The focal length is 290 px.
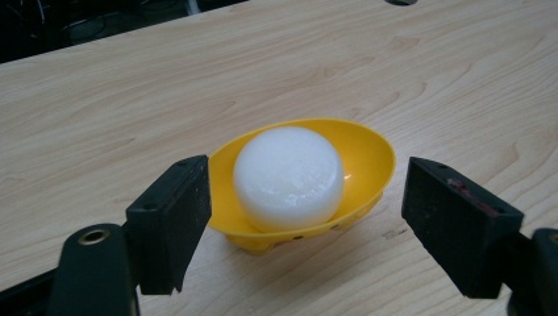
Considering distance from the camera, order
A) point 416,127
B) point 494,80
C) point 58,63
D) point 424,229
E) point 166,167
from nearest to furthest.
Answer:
1. point 424,229
2. point 166,167
3. point 416,127
4. point 494,80
5. point 58,63

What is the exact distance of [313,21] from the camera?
14.07 inches

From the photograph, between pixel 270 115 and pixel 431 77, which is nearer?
pixel 270 115

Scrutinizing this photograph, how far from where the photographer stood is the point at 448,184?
0.260 ft

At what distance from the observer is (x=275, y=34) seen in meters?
0.343

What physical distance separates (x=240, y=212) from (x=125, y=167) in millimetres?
122

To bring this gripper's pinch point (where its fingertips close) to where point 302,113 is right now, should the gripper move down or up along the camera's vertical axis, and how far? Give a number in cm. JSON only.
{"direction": "up", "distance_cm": 5.0}

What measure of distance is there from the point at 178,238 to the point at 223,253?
13.5cm

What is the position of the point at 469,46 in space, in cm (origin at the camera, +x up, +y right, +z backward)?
(12.8, 21.8, -32.6)

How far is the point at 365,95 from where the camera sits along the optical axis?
0.932ft

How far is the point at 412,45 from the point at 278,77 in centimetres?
16.4

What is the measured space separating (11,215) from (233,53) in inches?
9.80

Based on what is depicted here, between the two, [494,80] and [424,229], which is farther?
[494,80]

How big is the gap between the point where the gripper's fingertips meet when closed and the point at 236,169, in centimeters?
6.6

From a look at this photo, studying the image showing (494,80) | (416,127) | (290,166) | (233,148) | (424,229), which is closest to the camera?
(424,229)

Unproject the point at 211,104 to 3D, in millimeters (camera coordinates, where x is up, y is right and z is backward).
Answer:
(53, -67, -281)

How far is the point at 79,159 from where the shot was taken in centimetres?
24.6

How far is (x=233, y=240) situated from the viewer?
0.523ft

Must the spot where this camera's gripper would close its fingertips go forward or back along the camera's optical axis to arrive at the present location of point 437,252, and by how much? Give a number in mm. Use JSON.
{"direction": "back", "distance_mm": 30}

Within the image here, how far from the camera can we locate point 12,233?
0.210 metres

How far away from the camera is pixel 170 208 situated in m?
0.069

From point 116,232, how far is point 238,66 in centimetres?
27.4

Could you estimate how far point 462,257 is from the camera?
0.074m

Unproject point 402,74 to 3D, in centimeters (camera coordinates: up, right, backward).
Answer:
(8.9, 13.0, -30.1)

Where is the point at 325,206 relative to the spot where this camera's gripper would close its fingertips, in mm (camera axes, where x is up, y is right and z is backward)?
(-19, 16, -44)

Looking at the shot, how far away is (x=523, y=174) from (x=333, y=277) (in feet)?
0.589

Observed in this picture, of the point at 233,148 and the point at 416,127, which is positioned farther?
the point at 416,127
